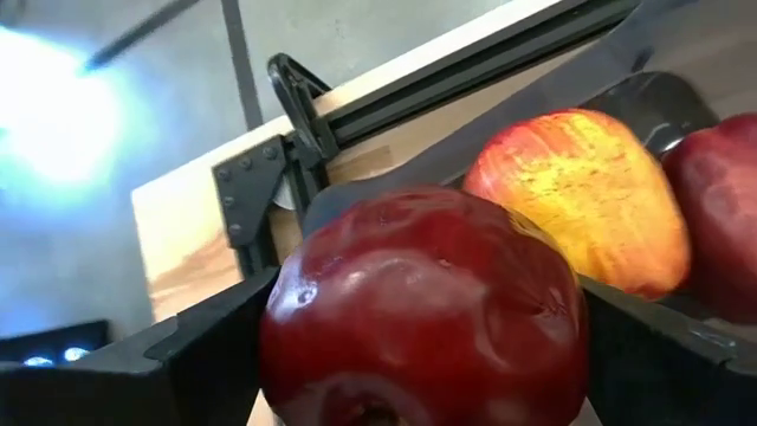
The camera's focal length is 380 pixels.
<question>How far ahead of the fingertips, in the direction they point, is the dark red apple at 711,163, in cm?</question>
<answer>Approx. 4.3 cm.</answer>
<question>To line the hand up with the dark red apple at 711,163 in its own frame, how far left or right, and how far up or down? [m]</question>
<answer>Go 0.112 m to the right and 0.026 m up.</answer>
